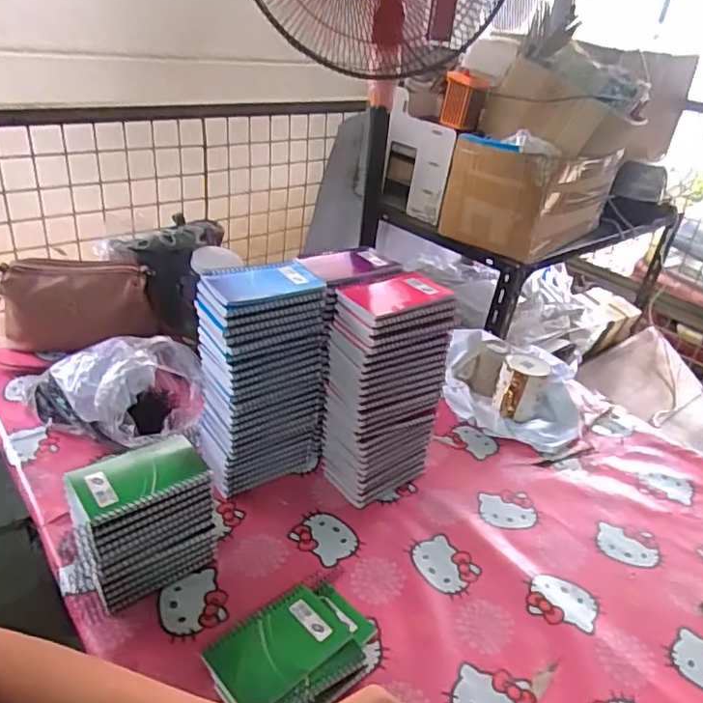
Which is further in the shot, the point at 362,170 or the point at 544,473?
the point at 362,170

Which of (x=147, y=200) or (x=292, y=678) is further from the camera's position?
(x=147, y=200)

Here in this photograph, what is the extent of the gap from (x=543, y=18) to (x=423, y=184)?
406mm

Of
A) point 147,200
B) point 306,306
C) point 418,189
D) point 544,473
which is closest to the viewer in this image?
point 306,306

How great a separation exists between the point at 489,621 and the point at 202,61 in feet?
8.021

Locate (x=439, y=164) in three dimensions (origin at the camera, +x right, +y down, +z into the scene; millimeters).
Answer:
(195, -413, 1274)

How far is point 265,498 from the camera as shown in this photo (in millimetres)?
776

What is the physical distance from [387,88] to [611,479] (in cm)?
72.0

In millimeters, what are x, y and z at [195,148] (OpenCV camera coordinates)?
(-312, -407, 1143)

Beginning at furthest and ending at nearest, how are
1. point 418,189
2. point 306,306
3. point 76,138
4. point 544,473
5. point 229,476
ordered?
point 418,189 → point 76,138 → point 544,473 → point 229,476 → point 306,306

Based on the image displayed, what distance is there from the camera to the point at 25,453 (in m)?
0.805

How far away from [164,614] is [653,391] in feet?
5.009

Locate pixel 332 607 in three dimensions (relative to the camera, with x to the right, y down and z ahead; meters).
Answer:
(-0.021, 0.281, 0.636)

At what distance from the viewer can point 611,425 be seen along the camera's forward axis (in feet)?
3.289

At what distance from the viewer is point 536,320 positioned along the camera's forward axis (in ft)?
4.717

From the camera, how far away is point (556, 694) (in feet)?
1.956

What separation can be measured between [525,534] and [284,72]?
230.4 centimetres

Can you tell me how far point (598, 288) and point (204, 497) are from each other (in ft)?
5.256

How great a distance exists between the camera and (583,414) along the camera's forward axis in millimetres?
1016

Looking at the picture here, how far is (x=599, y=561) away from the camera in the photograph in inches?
29.75

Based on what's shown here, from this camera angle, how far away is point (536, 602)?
0.686m

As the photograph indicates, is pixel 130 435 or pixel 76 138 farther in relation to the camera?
pixel 76 138

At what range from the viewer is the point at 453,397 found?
3.157 ft
